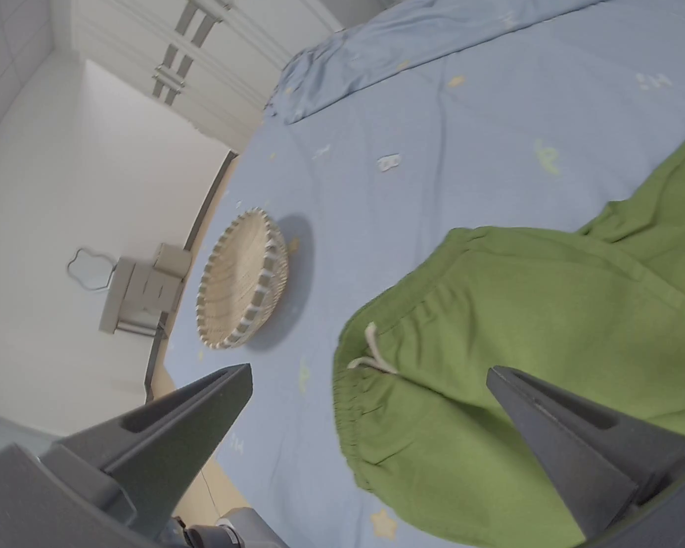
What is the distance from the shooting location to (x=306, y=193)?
1.775 feet

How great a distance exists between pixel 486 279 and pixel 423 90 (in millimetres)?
382

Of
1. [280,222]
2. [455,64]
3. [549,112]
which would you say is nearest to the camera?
[549,112]

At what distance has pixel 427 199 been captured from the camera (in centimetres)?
32.0

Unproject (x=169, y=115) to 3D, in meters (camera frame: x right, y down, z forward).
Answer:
(-1.976, -1.686, 2.240)

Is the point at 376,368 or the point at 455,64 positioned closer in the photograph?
the point at 376,368

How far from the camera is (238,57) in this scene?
1061 mm

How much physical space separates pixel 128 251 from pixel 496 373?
3350mm

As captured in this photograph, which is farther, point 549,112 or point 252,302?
point 252,302

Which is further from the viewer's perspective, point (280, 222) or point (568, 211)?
point (280, 222)

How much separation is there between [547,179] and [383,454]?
32.8 centimetres

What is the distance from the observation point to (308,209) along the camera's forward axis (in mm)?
512

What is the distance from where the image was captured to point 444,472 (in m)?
0.183

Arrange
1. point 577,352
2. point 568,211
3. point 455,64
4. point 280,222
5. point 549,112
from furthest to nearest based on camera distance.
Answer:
point 280,222
point 455,64
point 549,112
point 568,211
point 577,352

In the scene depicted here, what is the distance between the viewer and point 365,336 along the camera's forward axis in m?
0.292

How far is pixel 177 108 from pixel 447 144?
2.237 metres

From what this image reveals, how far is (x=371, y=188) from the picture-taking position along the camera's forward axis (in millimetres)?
401

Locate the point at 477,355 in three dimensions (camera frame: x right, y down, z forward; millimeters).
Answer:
(120, 76, 210)

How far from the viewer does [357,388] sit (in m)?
0.267

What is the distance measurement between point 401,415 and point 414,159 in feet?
1.108

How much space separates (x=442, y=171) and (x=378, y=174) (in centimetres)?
11.7

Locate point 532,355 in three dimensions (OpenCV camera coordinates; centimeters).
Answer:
(15.2, 7.0, 17.3)

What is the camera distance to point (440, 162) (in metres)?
0.320
